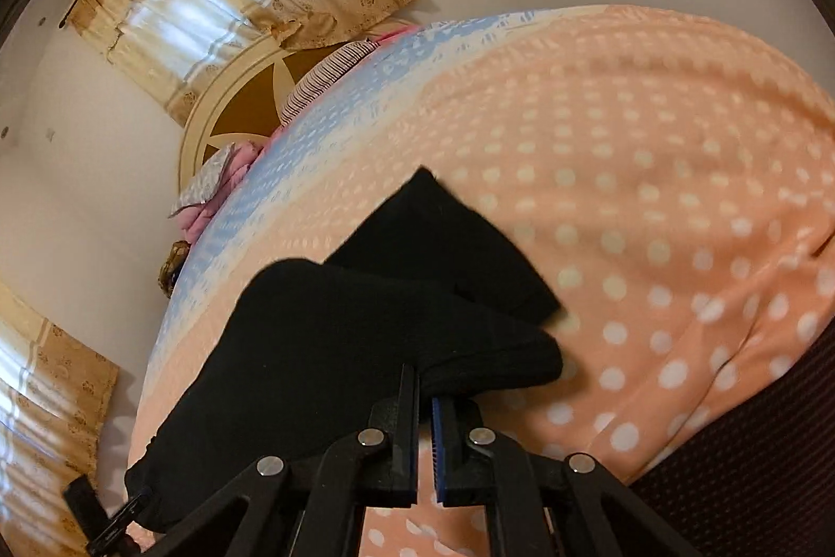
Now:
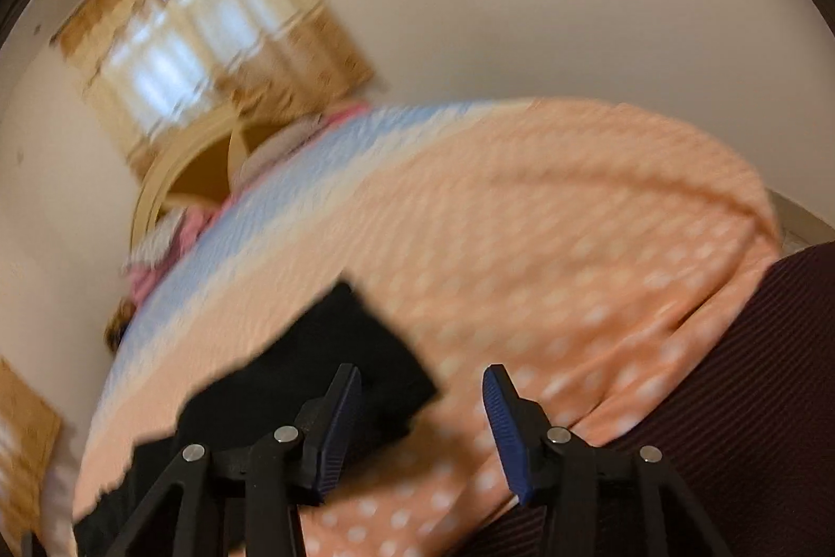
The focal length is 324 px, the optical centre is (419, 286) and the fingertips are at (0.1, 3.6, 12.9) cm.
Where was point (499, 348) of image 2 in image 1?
[634, 256]
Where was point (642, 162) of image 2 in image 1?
[755, 70]
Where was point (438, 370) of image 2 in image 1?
[558, 280]
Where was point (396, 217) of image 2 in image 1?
[477, 111]
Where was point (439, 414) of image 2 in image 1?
[560, 339]
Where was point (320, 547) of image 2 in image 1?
[392, 513]
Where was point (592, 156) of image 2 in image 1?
[699, 55]
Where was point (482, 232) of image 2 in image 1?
[588, 122]
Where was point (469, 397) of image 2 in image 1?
[597, 318]
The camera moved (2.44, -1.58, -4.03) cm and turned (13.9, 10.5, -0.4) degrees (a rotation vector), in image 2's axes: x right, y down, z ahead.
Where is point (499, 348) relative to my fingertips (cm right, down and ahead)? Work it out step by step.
Same point in image 1: (634, 256)
Lens distortion: too large to triangulate
Depth: about 16.9 cm
Right of the camera = (x - centre x) * depth / focal length = (499 - 419) * 16.9 / 324 = 4.2 cm
Down from the camera = (y - centre y) * depth / focal length = (348 - 286) * 16.9 / 324 = 3.2 cm
From the fingertips = (right, down, depth) - fingertips = (4.2, 3.2, 16.9) - (0.1, 3.6, 12.9) = (4.1, -0.4, 4.0) cm
Between the fingers? no
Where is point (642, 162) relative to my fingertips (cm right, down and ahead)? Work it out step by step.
Same point in image 1: (755, 70)
Lens distortion: too large to triangulate
Depth: about 19.7 cm
Right of the camera: about 17.6 cm
Down from the camera: about -9.8 cm
From the fingertips = (right, down, depth) - fingertips = (17.6, -9.8, 19.7) - (0.1, 3.6, 12.9) = (17.5, -13.4, 6.8) cm
Between the fingers? no
